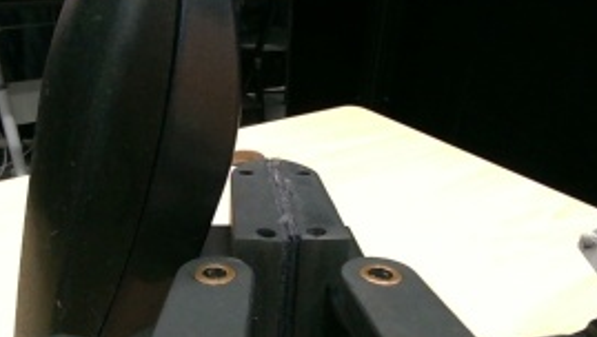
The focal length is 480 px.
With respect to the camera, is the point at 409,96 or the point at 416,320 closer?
the point at 416,320

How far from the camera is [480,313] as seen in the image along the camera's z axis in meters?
0.372

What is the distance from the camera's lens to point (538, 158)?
3.811 feet

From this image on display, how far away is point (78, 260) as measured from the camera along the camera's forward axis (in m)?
0.083

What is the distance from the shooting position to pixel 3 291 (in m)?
0.345

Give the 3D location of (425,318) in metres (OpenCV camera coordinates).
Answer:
(0.017, 0.020, 0.066)

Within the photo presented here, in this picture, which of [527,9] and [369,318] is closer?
[369,318]

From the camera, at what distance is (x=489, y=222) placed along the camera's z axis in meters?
0.490

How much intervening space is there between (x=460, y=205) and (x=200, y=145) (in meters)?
0.470

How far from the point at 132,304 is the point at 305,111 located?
5.312 feet

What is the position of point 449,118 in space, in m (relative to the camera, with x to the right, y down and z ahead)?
(0.398, -0.131, 1.366)

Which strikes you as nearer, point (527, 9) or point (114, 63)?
point (114, 63)

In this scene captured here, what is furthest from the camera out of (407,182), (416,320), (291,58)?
(291,58)

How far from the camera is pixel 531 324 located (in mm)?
366

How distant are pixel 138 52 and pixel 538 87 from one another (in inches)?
47.15

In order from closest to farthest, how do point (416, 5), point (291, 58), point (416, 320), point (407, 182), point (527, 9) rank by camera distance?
1. point (416, 320)
2. point (407, 182)
3. point (527, 9)
4. point (416, 5)
5. point (291, 58)

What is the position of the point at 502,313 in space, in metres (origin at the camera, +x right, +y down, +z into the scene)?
(0.151, 0.110, 0.375)

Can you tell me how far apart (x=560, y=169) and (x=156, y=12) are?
3.919ft

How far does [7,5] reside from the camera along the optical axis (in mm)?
1071

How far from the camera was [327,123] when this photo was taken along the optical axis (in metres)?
0.701

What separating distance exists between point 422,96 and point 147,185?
141.7 centimetres

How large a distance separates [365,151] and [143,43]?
54.9 cm

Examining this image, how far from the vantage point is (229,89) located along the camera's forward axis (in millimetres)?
89
